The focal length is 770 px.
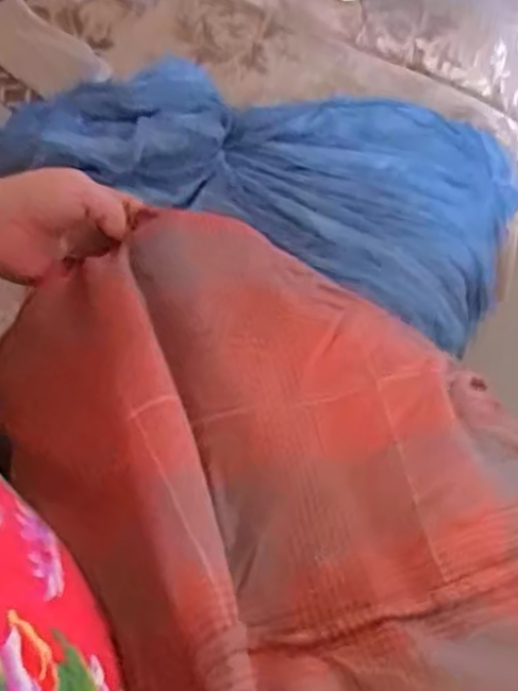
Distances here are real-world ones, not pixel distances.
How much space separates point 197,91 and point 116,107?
0.249 feet

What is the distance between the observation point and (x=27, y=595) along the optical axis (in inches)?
12.39

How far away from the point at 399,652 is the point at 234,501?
0.397 ft

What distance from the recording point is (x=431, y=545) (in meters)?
0.452

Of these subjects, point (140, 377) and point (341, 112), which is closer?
point (140, 377)

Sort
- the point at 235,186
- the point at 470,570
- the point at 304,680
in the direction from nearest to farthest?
the point at 304,680
the point at 470,570
the point at 235,186

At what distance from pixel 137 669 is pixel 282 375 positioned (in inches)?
7.72

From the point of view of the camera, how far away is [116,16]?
901 millimetres

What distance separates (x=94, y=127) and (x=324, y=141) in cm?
22.1

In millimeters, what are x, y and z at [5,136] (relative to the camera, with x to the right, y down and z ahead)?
(-218, -184, 686)

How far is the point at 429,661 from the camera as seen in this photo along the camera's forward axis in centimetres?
40.3

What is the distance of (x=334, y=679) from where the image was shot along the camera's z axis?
39.9cm

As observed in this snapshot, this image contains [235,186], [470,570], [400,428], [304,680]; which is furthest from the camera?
[235,186]

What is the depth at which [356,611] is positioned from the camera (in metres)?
0.422

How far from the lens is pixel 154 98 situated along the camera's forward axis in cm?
71.3

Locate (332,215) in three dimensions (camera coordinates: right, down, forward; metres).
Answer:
(0.071, -0.123, 0.710)

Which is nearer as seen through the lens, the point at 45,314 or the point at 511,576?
the point at 511,576

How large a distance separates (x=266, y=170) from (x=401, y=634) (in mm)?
462

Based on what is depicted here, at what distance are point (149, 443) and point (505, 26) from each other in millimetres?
792

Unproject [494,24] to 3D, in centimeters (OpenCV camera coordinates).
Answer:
(30.6, -41.7, 94.6)

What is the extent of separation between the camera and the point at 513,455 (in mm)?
508

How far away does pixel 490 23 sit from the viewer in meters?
0.947

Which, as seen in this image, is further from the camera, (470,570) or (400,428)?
(400,428)
